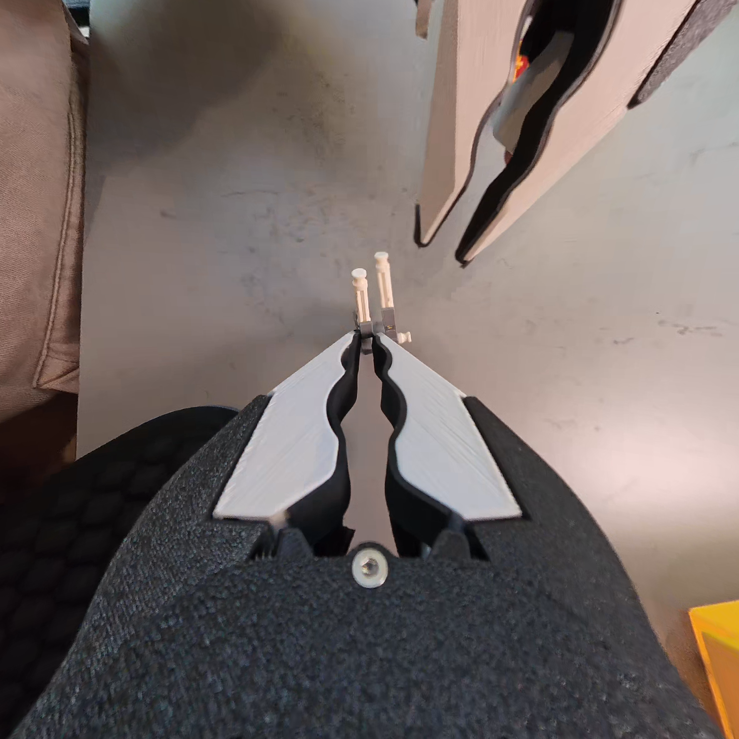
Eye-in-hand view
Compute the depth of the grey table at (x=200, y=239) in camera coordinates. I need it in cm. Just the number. 19
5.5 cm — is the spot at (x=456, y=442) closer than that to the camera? Nope.
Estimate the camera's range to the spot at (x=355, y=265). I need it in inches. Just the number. 8
